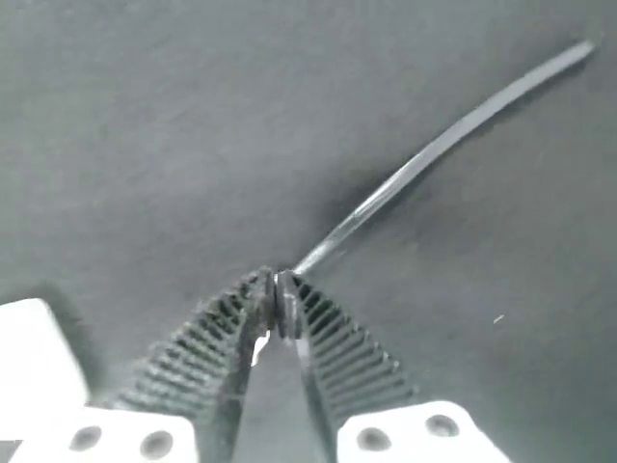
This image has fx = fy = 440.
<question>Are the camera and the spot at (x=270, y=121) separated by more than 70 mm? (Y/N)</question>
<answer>Y</answer>
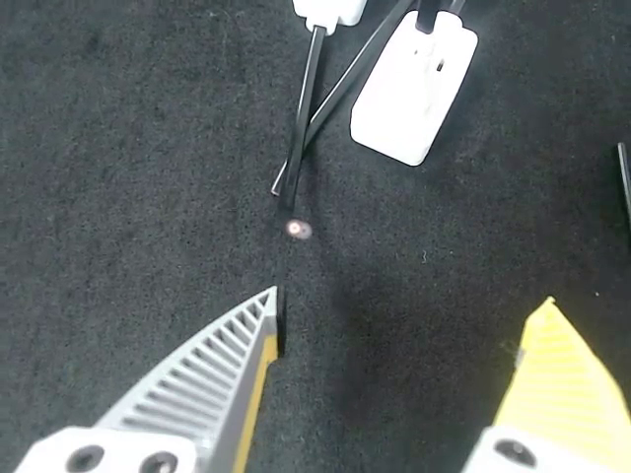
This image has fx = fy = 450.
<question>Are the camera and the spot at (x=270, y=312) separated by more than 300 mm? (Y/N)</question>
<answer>N</answer>
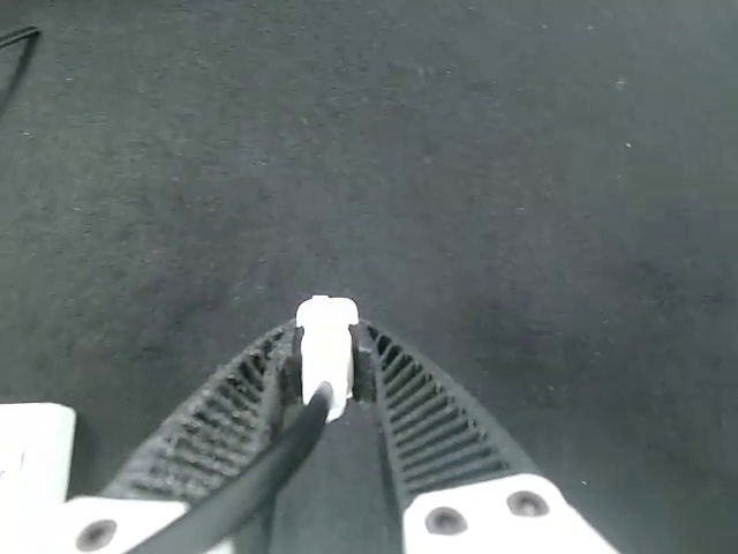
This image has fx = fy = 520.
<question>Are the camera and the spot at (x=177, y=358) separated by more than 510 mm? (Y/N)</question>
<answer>N</answer>
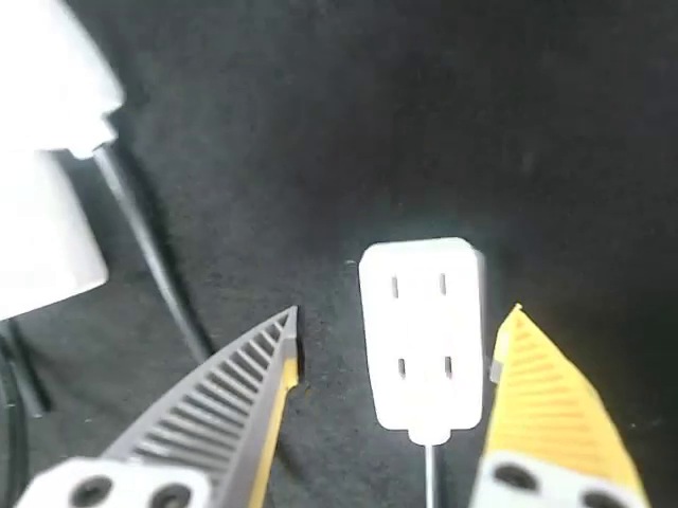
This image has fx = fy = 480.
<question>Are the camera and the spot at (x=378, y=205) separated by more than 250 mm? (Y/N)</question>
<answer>N</answer>
